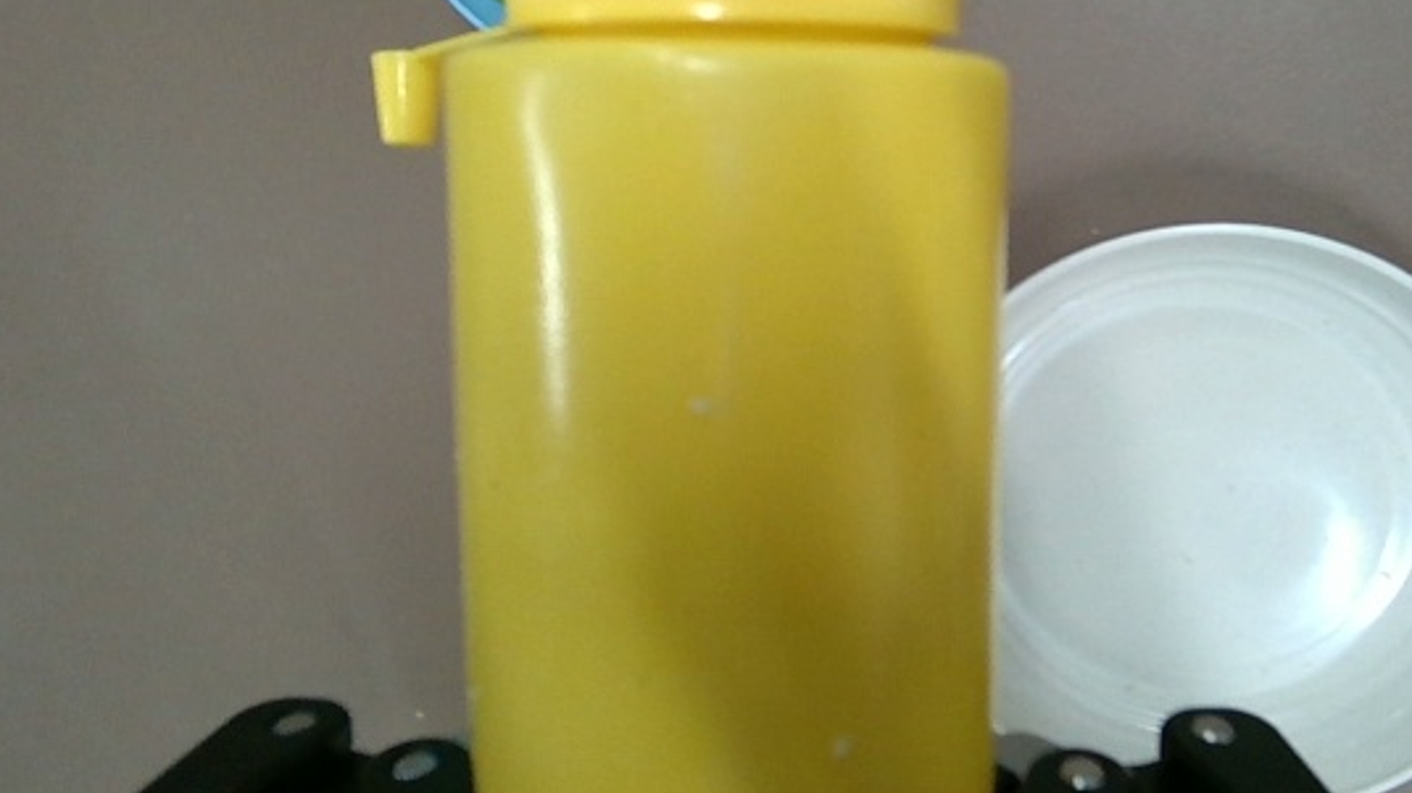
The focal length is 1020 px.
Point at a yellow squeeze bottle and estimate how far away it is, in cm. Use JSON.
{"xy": [723, 164], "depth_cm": 7.3}
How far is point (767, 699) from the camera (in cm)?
8.0
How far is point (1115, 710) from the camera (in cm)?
35.0
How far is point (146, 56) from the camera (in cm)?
39.8
